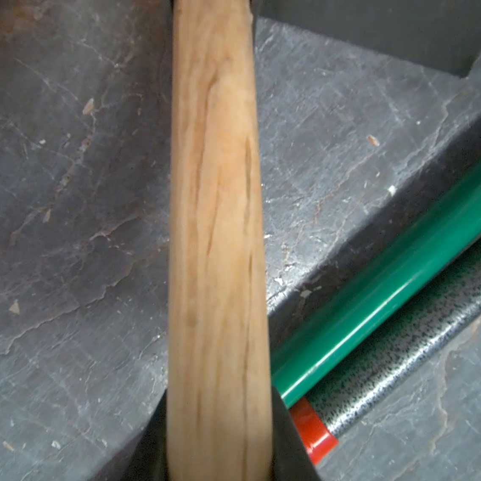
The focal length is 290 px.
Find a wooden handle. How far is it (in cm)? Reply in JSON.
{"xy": [218, 404], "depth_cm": 6.0}
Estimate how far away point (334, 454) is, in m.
0.16
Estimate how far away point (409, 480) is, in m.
0.17
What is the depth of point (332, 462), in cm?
16.1
